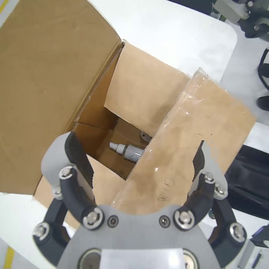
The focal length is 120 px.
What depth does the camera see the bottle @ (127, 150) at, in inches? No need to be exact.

11

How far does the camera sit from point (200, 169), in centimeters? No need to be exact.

9

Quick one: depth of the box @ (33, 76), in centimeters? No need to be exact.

15

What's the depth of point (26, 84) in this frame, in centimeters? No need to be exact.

15

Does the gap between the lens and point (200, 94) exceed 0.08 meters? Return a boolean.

true

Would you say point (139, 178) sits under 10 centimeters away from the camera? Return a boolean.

false

